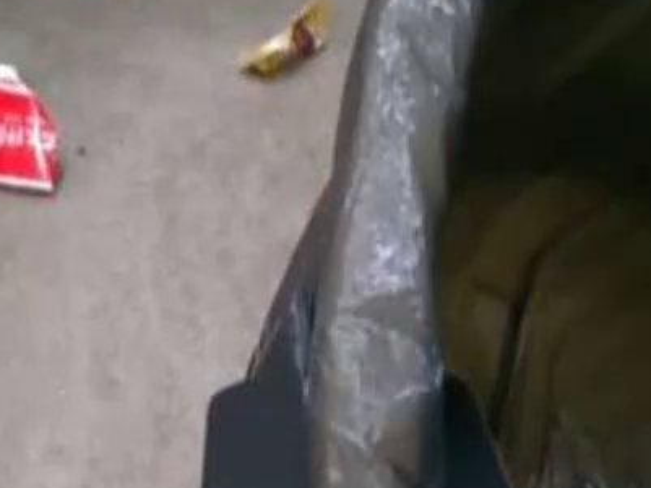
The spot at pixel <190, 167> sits 1055 mm from the camera.
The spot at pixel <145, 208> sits 976 mm from the camera.
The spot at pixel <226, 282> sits 886 mm from the camera.
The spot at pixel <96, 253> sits 901 mm from the camera.
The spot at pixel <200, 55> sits 1287 mm from the camera.
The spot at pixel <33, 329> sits 795 mm from the camera.
